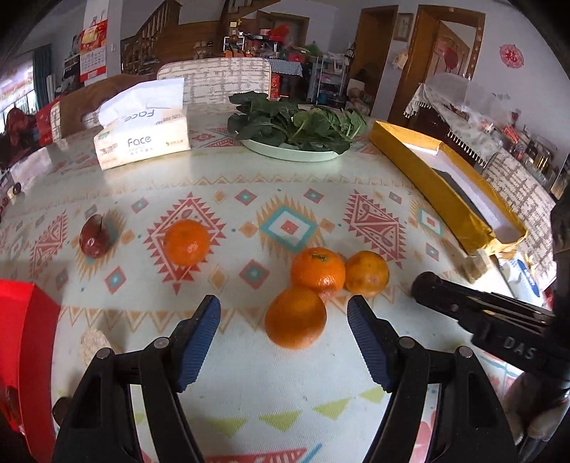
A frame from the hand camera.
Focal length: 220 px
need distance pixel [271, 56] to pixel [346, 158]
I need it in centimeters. approximately 271.2 centimeters
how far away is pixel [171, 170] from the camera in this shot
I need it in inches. approximately 9.2 inches
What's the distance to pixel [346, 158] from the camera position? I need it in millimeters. approximately 307 millimeters
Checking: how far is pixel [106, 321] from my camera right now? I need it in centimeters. approximately 11.1 centimeters
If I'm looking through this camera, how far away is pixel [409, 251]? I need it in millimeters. approximately 194 millimeters
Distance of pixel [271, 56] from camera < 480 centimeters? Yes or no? yes
